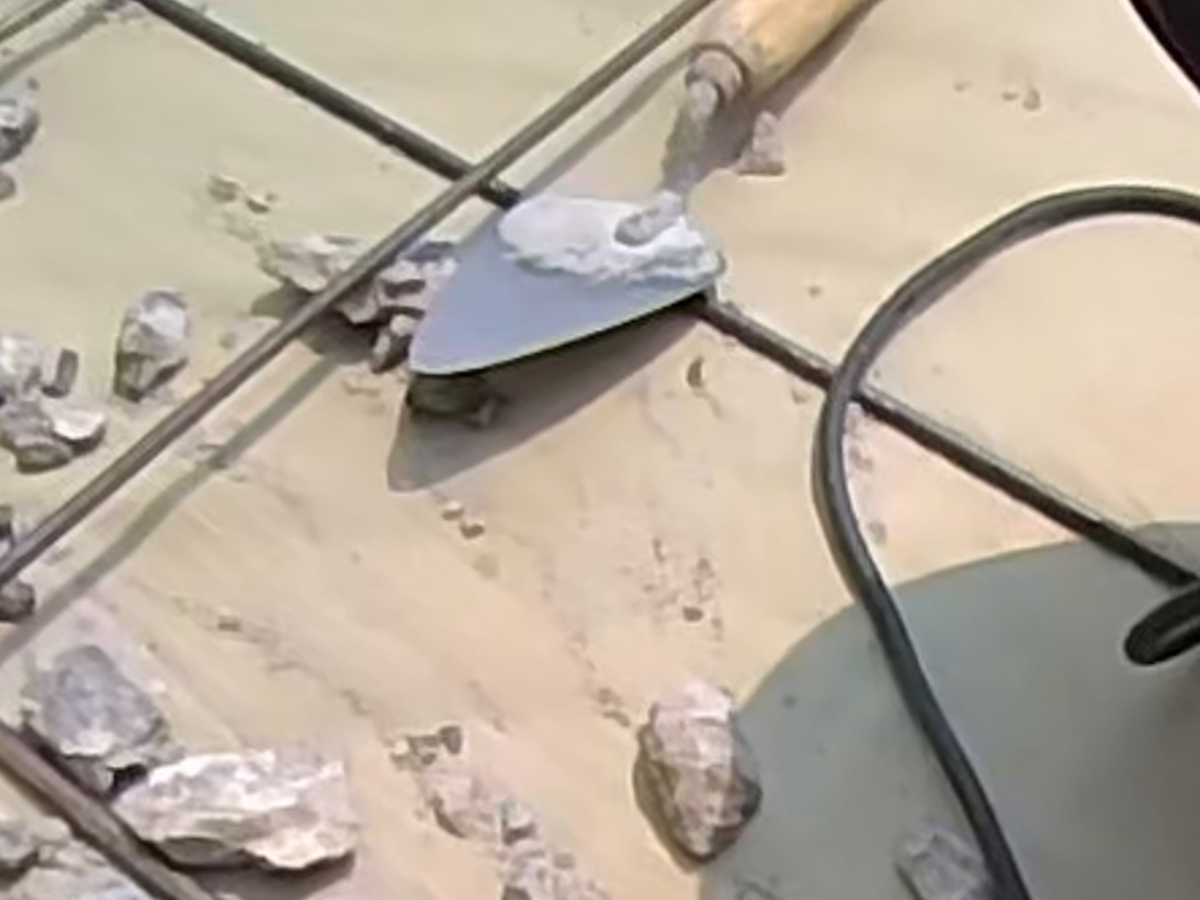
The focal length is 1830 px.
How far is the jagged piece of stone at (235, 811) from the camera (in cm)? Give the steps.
Edge pixels: (113, 802), (357, 818)
Physical size ≈ 6.7 cm
Apparent size = √((357 - 113)² + (818 - 802)²) = 245 px
Distance from the camera = focal length · physical size / apparent size = 1830 · 6.7 / 245 = 50.0 cm
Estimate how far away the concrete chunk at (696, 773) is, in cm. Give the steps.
Edge pixels: (696, 682), (696, 864)
Physical size ≈ 5.1 cm
Apparent size = 864 - 682 = 182 px
Distance from the camera = focal length · physical size / apparent size = 1830 · 5.1 / 182 = 51.3 cm
